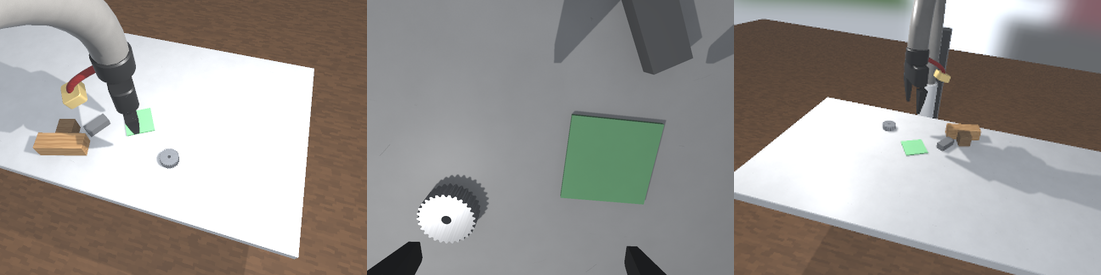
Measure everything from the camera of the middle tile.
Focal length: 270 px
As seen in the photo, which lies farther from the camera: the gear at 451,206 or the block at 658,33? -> gear
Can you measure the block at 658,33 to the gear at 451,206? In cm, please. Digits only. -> 21.1
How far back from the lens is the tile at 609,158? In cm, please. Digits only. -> 23.6
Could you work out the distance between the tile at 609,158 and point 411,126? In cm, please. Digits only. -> 17.1
